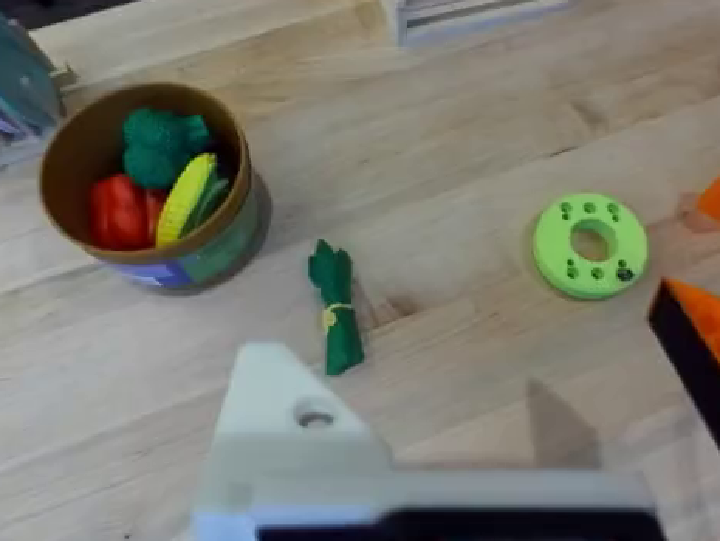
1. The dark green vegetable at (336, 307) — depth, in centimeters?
42.3 centimeters
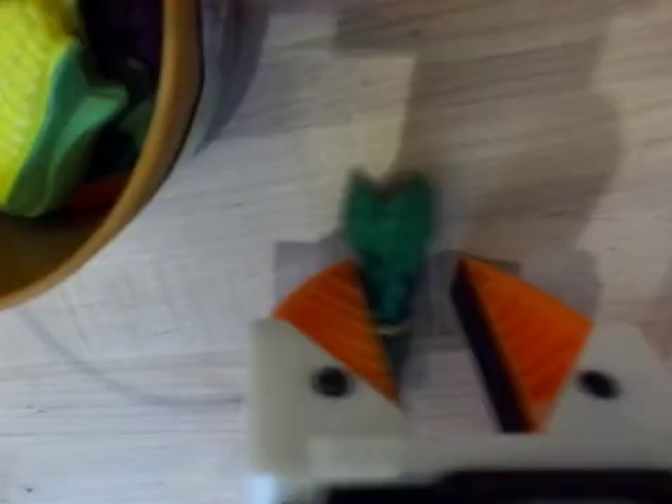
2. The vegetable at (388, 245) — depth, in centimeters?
19.4 centimeters
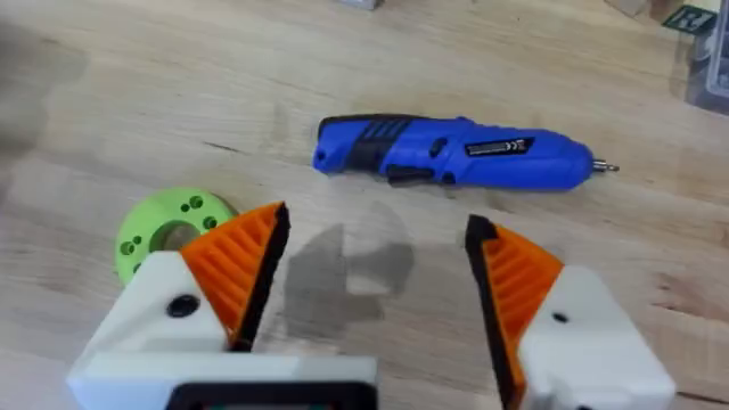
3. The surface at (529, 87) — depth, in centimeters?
34.8 centimeters
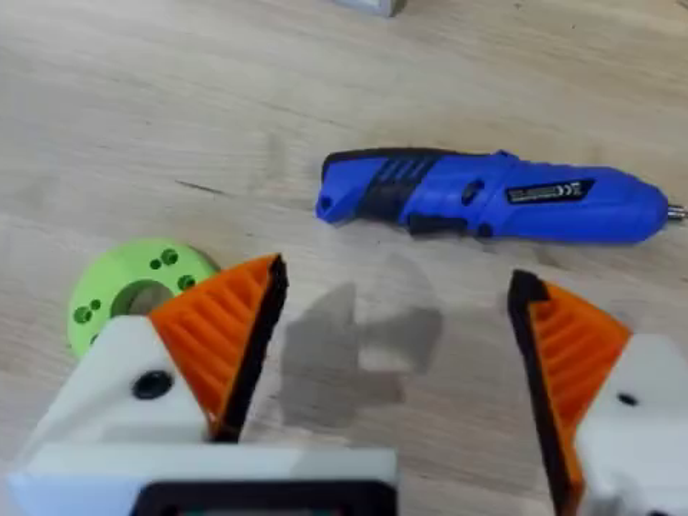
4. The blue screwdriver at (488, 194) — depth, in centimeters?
28.7 centimeters
